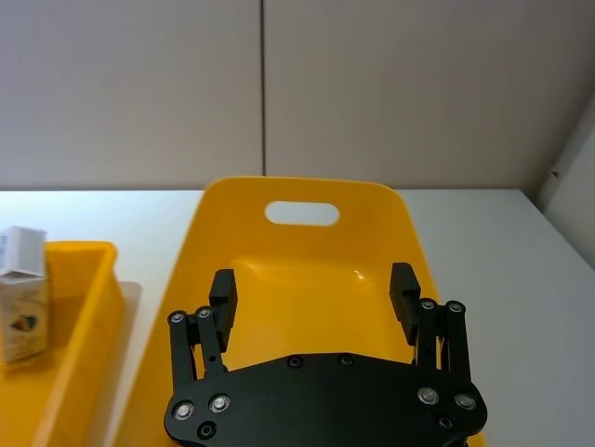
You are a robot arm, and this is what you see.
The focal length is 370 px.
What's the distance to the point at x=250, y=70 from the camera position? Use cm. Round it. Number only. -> 45
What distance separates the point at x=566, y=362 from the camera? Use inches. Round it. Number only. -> 15
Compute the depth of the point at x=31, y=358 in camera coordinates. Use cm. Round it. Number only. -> 34
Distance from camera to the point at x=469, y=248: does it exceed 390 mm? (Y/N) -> Y.
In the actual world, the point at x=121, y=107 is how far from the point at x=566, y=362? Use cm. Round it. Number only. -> 60
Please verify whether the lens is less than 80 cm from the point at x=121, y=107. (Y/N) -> Y.
